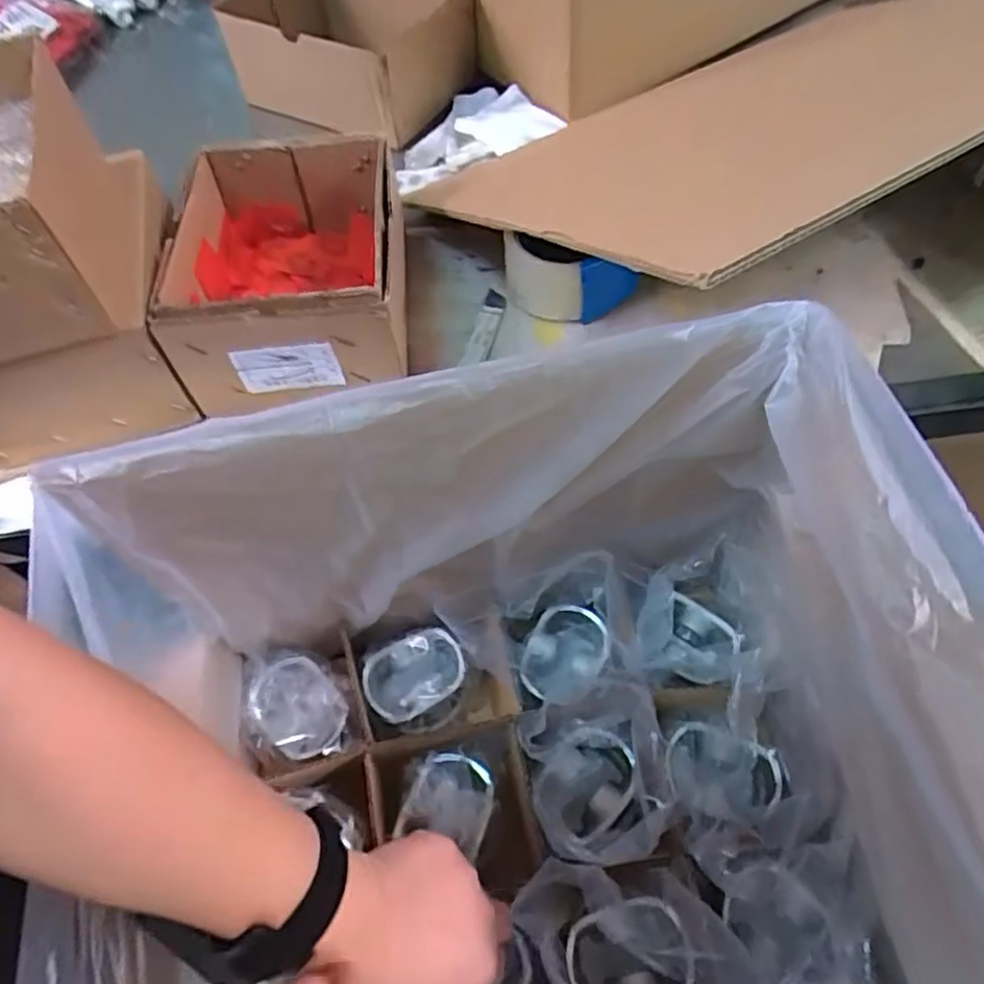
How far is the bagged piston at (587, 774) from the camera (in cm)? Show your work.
Edges: (595, 684), (632, 862)
Actual size ~ 12.2 cm
Apparent size = sqrt((632 - 595)**2 + (862 - 684)**2) = 182 px
Focal length ~ 680 px
Distance from the camera = focal length * actual size / apparent size = 680 * 12.2 / 182 = 45.6 cm
